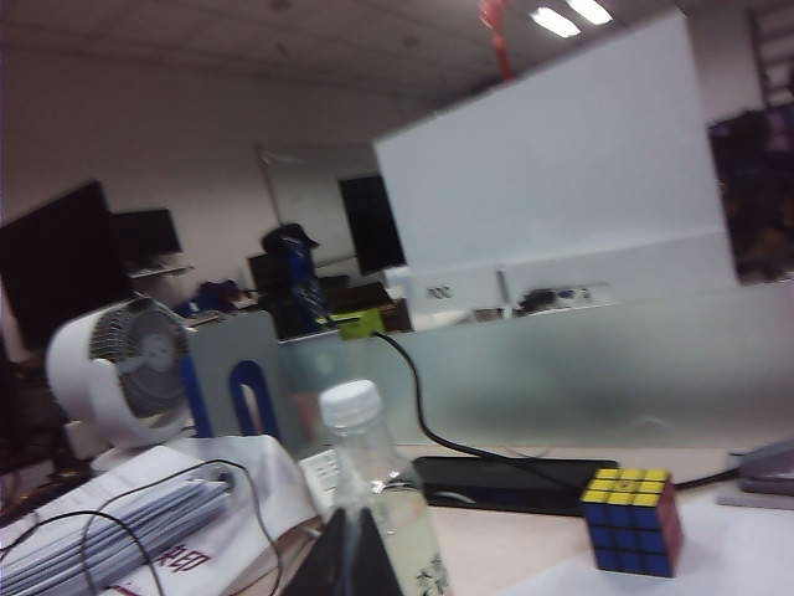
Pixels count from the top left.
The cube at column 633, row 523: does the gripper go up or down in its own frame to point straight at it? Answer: down
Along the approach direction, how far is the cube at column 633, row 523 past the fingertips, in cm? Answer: 21.6 centimeters
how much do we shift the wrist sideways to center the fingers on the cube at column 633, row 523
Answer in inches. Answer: right: 7.0 inches
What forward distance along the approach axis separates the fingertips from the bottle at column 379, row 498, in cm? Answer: 18.8 centimeters
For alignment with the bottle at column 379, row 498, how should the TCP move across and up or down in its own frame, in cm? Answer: left: 1.2 centimeters, down: 22.9 centimeters
